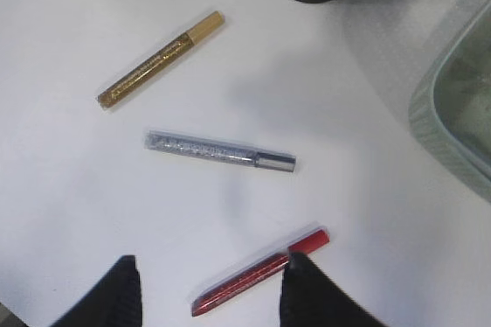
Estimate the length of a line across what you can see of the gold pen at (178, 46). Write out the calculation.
Actual span ≈ 13.0 cm
Edges: (100, 104), (221, 15)
Span in the image = √((221 - 100)² + (104 - 15)²) = 150 px
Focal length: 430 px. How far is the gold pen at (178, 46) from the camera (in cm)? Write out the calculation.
Depth = focal length × actual span / span in the image = 430 × 13.0 / 150 = 37.3 cm
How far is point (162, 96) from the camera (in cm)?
38.0
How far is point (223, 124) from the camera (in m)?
0.372
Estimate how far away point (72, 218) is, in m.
0.388
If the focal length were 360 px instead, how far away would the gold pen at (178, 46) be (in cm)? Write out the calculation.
Depth = focal length × actual span / span in the image = 360 × 13.0 / 150 = 31.2 cm
